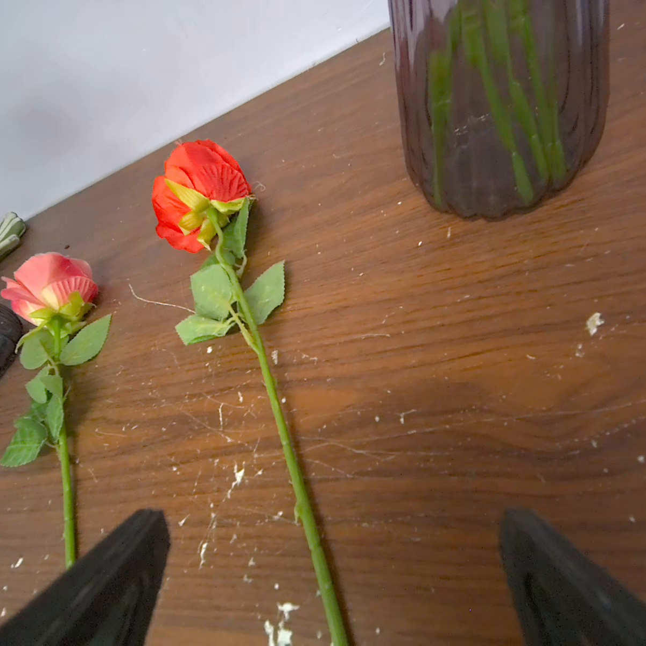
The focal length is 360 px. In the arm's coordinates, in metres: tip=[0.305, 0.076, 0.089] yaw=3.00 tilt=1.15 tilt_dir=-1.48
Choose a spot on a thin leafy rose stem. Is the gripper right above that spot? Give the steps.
Thin leafy rose stem: pixel (306, 517)
Going straight down, the gripper lands at: (396, 560)
Offset right in the picture ≈ -0.039 m
Offset up in the picture ≈ 0.016 m
Picture right, in the arm's axes = (cos(yaw), sin(yaw)) = (cos(3.00), sin(3.00)) = (-0.990, 0.141)
Picture up, in the arm's axes = (-sin(yaw), cos(yaw)) = (-0.141, -0.990)
Move = offset right × picture right + offset up × picture up = -0.039 × (-0.990, 0.141) + 0.016 × (-0.141, -0.990) = (0.036, -0.021) m
Target = tip + move = (0.305, 0.076) + (0.036, -0.021) = (0.341, 0.055) m
Length of the move = √(0.036² + (-0.021)²) = 0.042 m
Lined up (within 0.02 m)? 0.042 ≥ 0.02, so no
